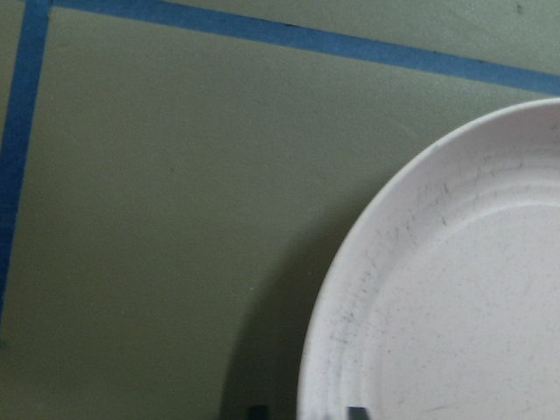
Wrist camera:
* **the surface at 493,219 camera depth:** 7.1 in
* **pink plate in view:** yes
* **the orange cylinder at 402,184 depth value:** not in this picture
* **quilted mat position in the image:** not in view
